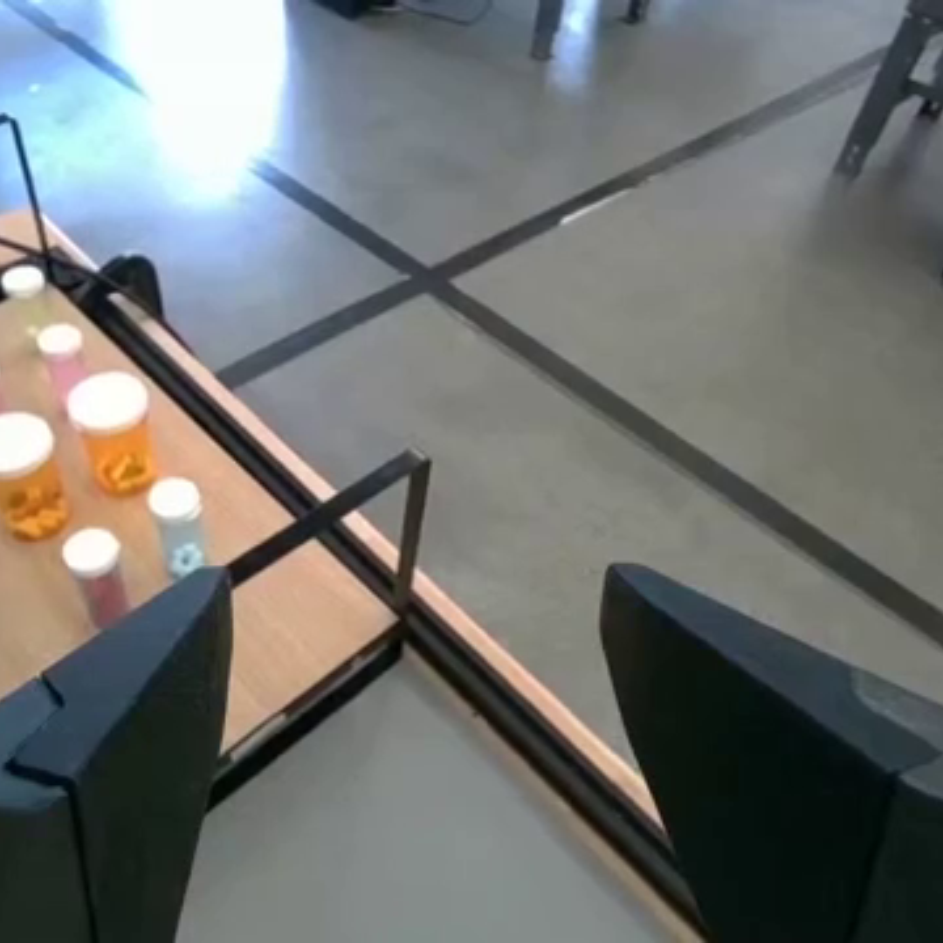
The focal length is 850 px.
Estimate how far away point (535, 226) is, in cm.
238.0
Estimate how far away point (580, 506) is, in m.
1.677
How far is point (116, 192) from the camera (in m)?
2.455
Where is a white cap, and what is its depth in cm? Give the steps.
Position in the image: (108, 402)
Edge pixels: (66, 403), (147, 403)
Span in pixels = 147 − 66 = 81 px
Physical span ≈ 4.7 cm
Distance from the camera = focal length × physical span / span in pixels = 850 × 4.7 / 81 = 49.3 cm
